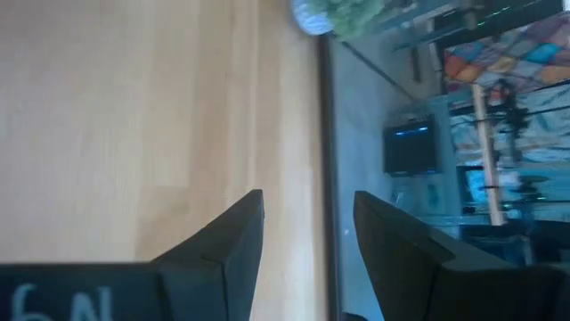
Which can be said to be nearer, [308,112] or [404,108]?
[308,112]

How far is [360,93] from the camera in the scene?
2.685 metres

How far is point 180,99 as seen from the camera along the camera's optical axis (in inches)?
11.84

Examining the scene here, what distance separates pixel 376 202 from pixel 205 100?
0.893 feet

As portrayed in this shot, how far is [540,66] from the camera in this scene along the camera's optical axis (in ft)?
10.908

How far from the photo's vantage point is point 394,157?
2928 mm

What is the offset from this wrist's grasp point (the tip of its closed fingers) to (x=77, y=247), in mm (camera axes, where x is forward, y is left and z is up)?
(108, 168, -48)

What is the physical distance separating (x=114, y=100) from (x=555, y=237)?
3607 mm

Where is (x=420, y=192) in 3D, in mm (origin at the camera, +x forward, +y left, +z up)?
(3071, -1432, -349)

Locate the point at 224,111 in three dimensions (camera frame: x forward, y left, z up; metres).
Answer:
(0.343, 0.073, 0.057)

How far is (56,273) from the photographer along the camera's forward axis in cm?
3.4

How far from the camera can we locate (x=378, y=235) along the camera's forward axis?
0.283 ft

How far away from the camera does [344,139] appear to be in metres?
2.358

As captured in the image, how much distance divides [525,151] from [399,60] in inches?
67.06

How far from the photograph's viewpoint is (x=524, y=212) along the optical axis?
8.922 feet

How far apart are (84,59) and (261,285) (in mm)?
294

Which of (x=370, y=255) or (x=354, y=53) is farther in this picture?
(x=354, y=53)

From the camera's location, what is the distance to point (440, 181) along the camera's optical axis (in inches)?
118.20

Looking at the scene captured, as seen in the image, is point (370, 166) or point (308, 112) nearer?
point (308, 112)

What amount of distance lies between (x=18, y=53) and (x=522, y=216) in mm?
3557

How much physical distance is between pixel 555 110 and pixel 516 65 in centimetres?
76.6

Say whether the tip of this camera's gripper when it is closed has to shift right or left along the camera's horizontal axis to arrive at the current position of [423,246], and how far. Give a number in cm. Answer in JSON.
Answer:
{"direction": "right", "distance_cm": 2.1}

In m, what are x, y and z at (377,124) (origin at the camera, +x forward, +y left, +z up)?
(2.909, -0.914, 0.351)

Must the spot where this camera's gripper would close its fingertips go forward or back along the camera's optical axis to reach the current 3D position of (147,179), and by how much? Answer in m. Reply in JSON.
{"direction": "forward", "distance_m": 0.154}

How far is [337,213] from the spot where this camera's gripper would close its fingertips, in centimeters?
37.4

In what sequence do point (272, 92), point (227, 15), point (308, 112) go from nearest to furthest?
point (227, 15), point (272, 92), point (308, 112)

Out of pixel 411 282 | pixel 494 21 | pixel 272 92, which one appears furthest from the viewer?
pixel 494 21
